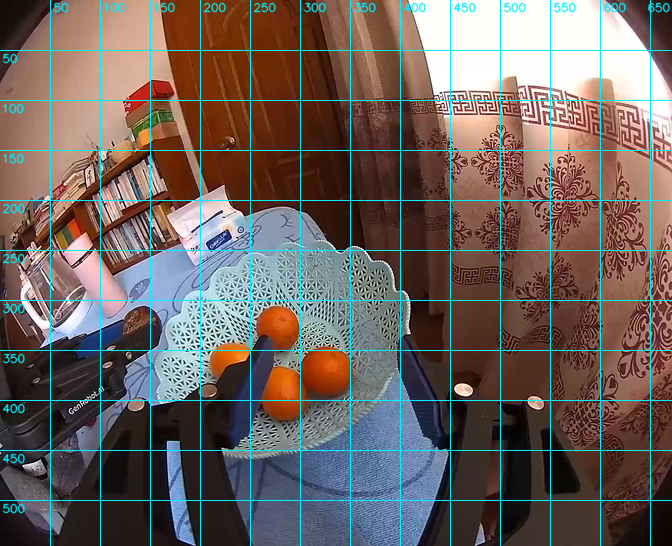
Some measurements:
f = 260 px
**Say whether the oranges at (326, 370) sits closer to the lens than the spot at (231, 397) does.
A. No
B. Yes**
A

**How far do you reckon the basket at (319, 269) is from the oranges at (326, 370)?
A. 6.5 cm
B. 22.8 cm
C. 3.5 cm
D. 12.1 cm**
D

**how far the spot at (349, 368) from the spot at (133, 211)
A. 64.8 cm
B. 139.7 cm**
B

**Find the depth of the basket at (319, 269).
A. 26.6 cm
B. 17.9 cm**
A

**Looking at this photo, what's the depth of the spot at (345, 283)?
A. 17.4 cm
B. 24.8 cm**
B

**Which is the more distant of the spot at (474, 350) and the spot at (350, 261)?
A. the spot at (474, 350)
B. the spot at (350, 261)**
A

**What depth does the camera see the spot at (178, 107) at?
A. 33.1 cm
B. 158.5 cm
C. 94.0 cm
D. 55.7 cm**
C

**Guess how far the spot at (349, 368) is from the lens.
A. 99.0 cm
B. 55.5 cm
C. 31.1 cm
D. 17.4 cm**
D

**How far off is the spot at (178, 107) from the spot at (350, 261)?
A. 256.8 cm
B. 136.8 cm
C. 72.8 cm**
B

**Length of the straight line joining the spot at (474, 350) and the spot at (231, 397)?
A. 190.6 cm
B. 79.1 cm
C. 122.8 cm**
B

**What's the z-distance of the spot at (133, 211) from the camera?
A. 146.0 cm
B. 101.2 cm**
B

